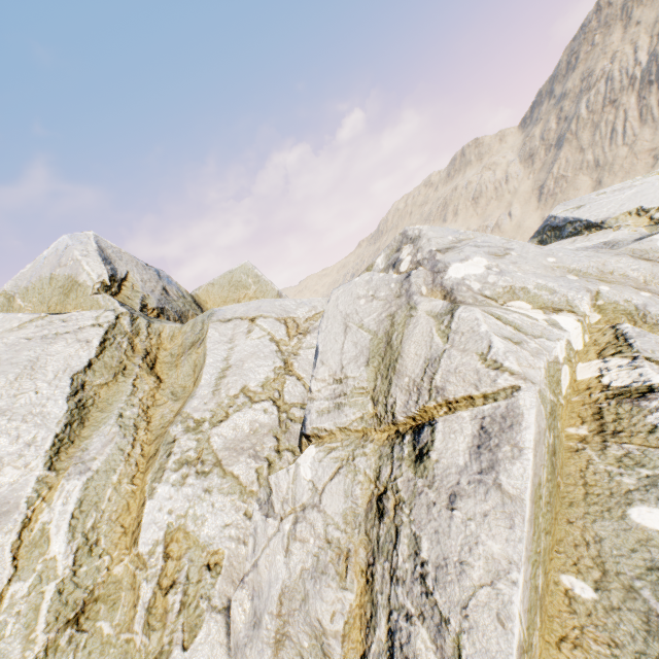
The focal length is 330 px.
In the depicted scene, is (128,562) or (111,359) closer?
(128,562)

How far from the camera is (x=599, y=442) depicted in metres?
3.61

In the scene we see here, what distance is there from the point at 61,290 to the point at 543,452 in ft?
37.9

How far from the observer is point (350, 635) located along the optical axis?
386 cm

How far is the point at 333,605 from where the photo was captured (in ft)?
13.4

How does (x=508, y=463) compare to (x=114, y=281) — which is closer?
(x=508, y=463)

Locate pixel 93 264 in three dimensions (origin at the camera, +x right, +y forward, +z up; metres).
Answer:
(-6.67, 9.30, 1.84)

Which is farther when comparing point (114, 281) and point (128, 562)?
point (114, 281)

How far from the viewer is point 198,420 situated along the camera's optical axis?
6.93 m

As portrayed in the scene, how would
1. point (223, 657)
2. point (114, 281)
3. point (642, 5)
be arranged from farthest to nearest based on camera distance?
point (642, 5)
point (114, 281)
point (223, 657)

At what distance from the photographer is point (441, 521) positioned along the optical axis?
347 cm

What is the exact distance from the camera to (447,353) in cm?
438

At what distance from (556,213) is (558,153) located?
58392mm

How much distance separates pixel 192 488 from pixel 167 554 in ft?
3.37

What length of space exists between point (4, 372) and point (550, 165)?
77.4 metres

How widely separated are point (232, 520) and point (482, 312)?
5.44m

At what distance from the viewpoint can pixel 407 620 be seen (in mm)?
3355

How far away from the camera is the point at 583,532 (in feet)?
10.5

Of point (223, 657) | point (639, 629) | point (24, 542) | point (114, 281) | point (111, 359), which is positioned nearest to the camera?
point (639, 629)

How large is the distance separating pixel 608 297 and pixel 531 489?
302 centimetres

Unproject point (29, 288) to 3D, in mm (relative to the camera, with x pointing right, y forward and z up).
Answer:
(-8782, 9641, 1190)

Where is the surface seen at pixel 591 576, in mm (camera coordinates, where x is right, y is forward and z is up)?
(2372, 2982, -2232)

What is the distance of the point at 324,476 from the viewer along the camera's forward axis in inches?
197
